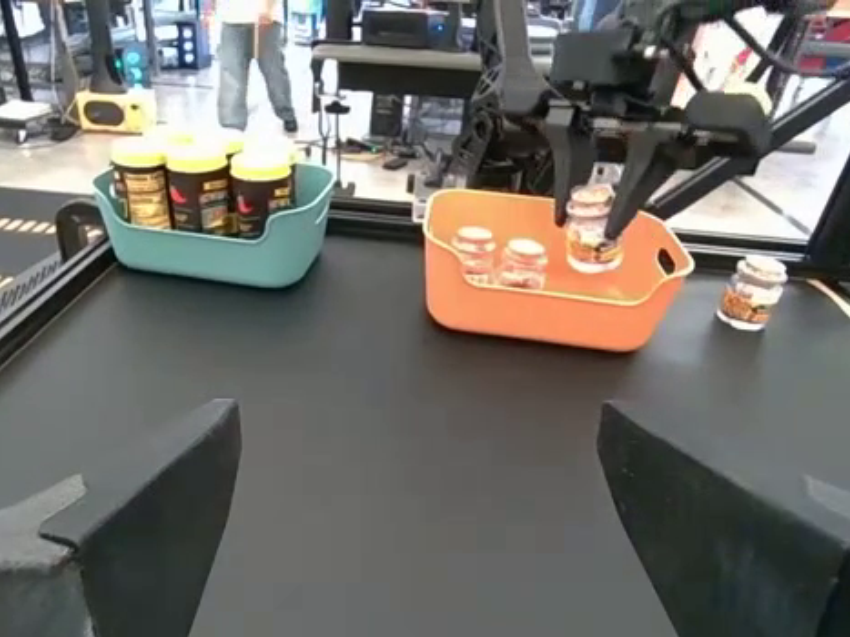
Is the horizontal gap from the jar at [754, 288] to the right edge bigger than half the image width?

No.

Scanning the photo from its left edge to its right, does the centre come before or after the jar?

Before.

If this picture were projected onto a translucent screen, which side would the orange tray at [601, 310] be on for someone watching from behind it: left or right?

Left.

